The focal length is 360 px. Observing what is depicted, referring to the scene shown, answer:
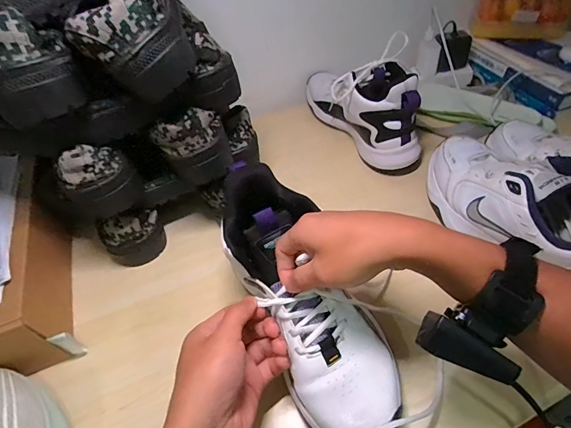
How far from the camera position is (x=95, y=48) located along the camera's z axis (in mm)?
304

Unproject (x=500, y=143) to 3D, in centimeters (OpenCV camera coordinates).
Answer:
(31.3, -10.2, 49.1)

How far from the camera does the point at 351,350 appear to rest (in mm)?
320

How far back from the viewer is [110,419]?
369mm

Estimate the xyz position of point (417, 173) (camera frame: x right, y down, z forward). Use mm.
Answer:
(201, -61, 523)

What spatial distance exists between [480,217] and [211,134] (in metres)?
0.323

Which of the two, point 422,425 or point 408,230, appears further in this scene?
point 422,425

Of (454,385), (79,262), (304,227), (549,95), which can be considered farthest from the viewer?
(549,95)

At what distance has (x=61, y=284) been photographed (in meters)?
0.458

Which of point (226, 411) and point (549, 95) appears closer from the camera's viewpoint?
point (226, 411)

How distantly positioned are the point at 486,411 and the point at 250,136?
0.404 metres

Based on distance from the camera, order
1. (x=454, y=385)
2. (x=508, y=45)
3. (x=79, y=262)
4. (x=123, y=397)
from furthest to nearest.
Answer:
(x=508, y=45) → (x=79, y=262) → (x=123, y=397) → (x=454, y=385)

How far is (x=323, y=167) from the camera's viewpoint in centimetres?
57.7

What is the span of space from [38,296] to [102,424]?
145mm

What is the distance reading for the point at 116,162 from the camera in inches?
15.59

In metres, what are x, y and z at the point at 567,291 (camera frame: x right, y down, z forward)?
(0.186, 0.051, 0.218)

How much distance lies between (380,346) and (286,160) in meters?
0.348

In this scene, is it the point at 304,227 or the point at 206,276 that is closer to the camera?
the point at 304,227

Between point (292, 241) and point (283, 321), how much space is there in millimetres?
78

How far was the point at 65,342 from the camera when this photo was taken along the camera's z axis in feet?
1.266

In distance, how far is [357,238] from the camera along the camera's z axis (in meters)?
0.269

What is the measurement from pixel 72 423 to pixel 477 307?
386 millimetres

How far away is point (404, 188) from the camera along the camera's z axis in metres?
0.519
